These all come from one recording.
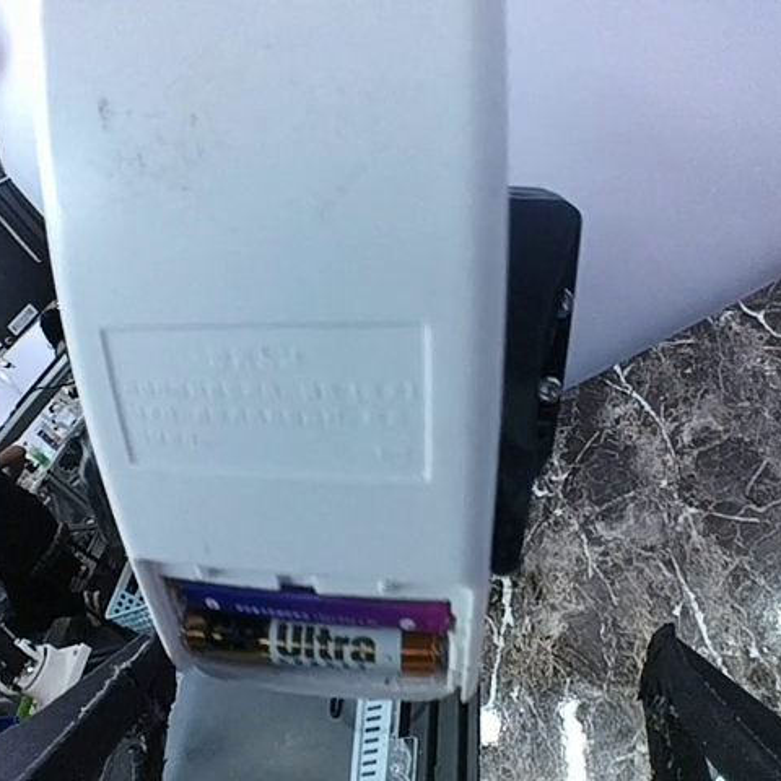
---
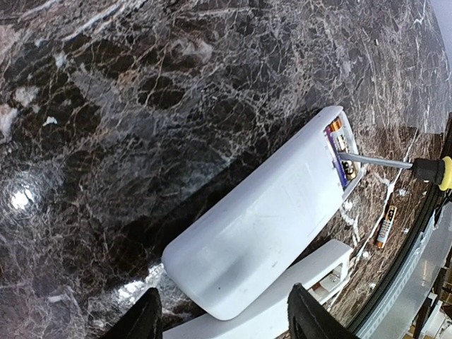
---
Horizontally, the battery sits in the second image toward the right.
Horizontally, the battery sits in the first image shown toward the left.
